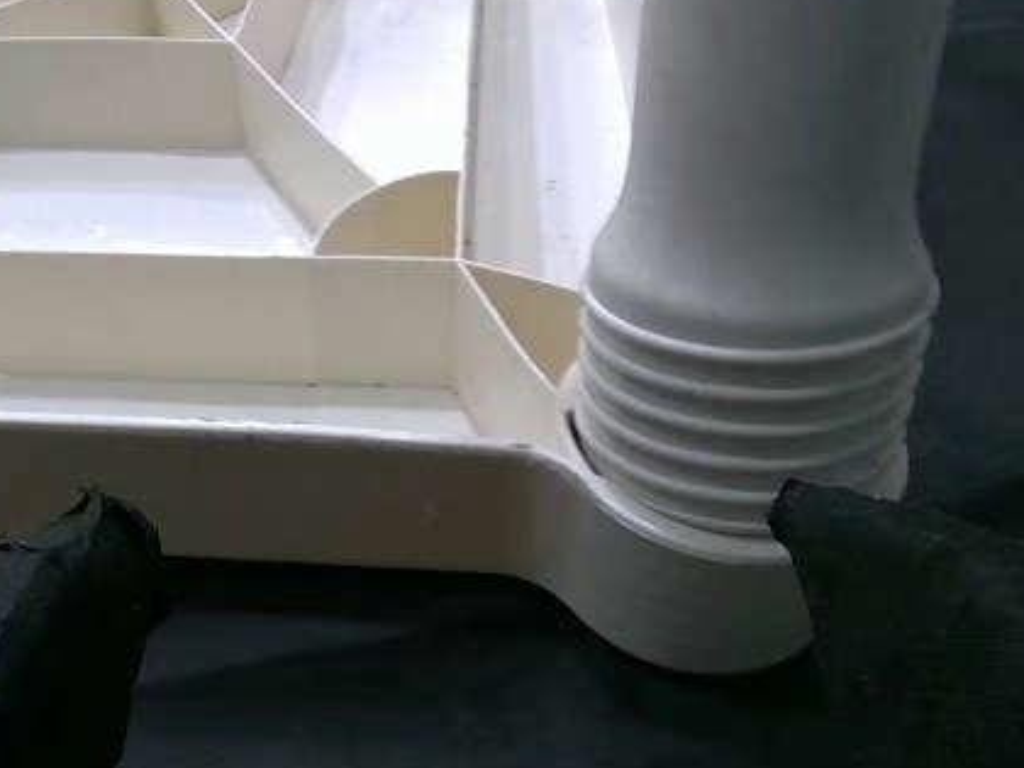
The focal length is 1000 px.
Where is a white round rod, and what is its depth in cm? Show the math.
Pixel: (759, 288)
Endpoints: (630, 164), (912, 205)
Apparent size = sqrt((912 - 630)^2 + (205 - 164)^2) = 285 px
Physical size ≈ 3.3 cm
Distance = focal length * physical size / apparent size = 1000 * 3.3 / 285 = 11.6 cm
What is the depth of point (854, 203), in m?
0.112
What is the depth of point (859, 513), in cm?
11.7
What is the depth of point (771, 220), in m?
0.113
